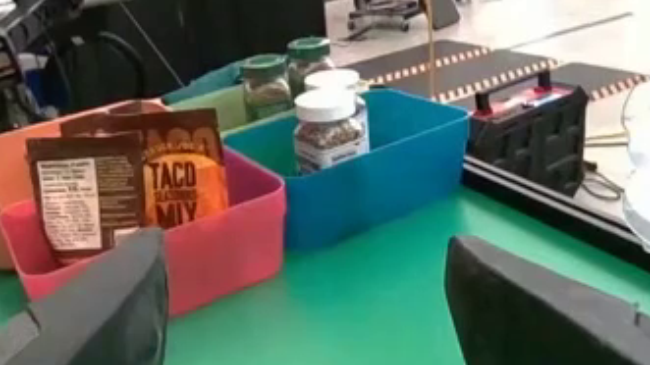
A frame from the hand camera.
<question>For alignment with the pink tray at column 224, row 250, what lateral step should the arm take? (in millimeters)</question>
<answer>Left 31 millimeters</answer>
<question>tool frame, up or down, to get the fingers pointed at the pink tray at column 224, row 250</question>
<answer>Down</answer>
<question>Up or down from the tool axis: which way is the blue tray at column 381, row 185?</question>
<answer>Down</answer>
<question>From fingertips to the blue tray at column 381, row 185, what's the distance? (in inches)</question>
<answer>15.4 inches</answer>
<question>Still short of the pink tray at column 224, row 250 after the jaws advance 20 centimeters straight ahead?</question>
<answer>Yes</answer>
